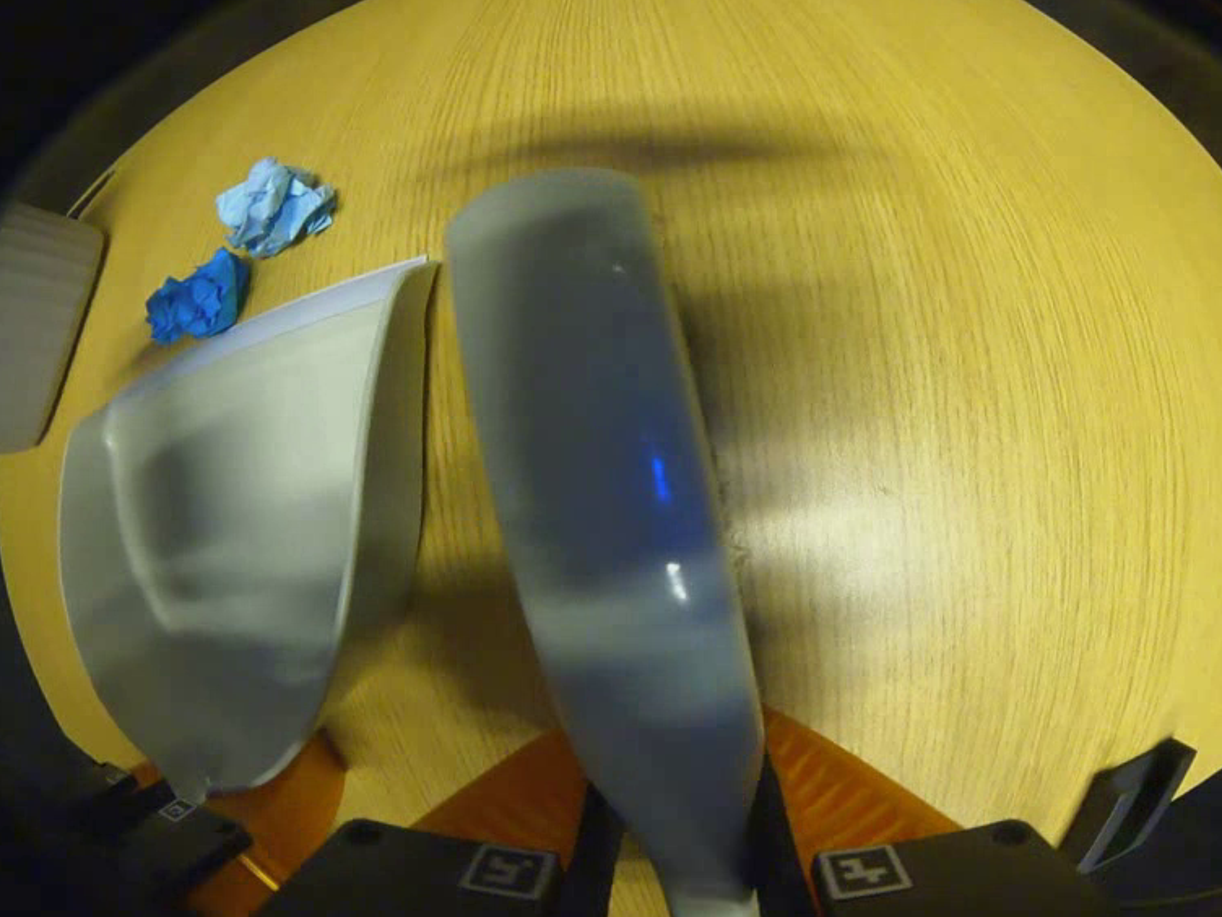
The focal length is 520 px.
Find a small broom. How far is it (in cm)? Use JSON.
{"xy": [600, 475], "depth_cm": 8.0}
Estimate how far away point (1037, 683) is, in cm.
13.1
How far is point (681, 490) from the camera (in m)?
0.09
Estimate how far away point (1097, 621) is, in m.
0.13
